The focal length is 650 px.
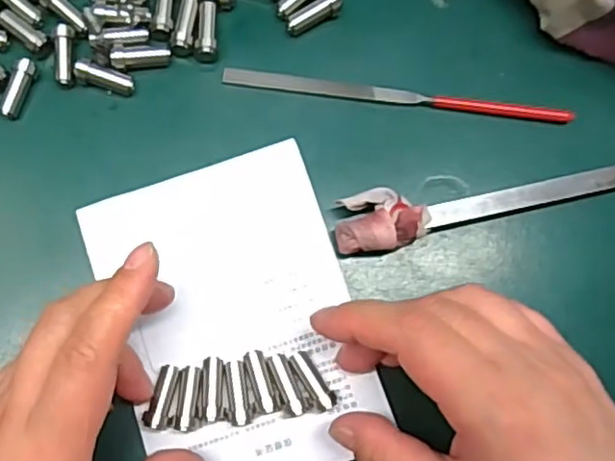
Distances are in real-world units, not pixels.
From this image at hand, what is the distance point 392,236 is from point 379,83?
0.08 m

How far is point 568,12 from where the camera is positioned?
0.987 ft

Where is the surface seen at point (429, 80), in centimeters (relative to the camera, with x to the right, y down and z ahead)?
(5.5, -6.9, 31.1)

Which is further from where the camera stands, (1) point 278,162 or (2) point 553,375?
(1) point 278,162

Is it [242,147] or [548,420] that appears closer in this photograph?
[548,420]

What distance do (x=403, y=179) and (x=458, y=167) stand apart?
1.02 inches

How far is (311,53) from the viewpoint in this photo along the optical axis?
1.015 feet

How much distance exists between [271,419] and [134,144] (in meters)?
0.14

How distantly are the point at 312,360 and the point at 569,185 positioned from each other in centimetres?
13.5

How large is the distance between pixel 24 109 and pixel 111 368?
14.9 centimetres

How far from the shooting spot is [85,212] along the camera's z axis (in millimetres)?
280

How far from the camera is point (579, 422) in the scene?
0.715 feet

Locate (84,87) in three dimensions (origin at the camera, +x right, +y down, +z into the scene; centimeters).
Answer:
(-10.3, -6.6, 29.4)

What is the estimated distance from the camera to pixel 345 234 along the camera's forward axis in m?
0.28

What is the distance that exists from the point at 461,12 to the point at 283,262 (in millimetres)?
146

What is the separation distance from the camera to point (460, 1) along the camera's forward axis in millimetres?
323

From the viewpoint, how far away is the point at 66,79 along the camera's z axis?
0.949 ft

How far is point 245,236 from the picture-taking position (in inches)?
11.35

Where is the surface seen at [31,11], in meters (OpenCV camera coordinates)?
(-0.128, -0.101, 0.292)

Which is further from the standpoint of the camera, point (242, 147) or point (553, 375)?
point (242, 147)

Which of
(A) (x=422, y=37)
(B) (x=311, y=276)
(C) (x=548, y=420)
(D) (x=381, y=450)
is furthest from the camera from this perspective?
(A) (x=422, y=37)

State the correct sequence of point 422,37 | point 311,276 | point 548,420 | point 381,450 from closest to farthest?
point 548,420, point 381,450, point 311,276, point 422,37

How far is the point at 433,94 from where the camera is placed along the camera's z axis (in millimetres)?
310
